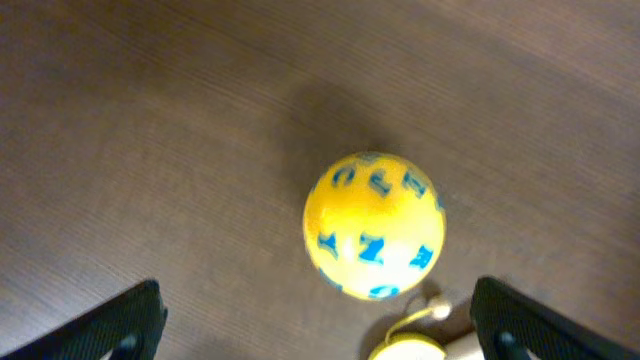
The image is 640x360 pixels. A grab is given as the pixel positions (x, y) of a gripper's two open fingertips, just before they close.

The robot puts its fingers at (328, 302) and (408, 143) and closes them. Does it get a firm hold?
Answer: Yes

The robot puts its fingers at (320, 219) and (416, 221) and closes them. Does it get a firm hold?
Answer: No

